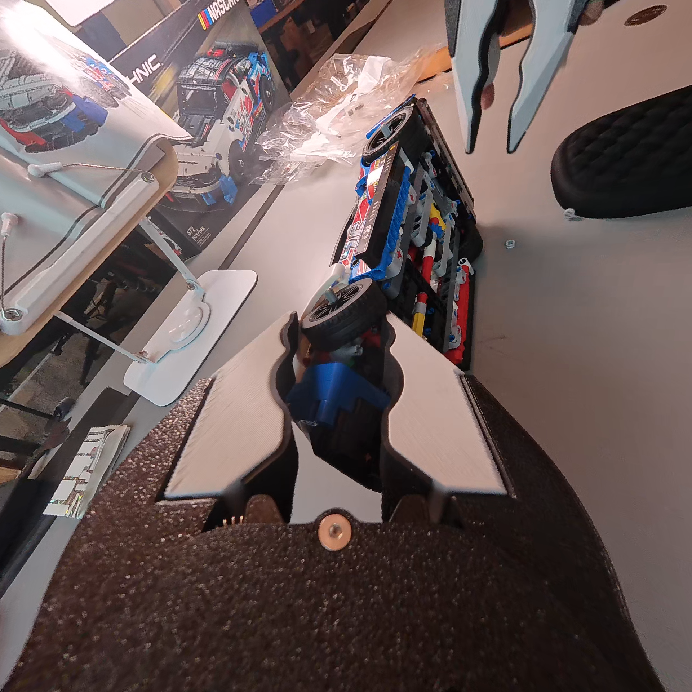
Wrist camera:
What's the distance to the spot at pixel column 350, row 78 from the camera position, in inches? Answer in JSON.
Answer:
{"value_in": 21.0}
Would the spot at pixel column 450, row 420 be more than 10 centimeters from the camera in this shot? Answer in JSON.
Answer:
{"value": false}
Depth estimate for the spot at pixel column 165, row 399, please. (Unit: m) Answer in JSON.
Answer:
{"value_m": 0.367}
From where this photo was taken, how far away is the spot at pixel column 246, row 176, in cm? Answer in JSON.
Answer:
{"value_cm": 60.6}
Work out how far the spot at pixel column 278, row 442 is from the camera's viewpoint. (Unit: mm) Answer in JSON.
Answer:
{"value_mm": 72}
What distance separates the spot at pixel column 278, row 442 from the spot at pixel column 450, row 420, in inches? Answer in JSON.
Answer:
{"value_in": 1.8}
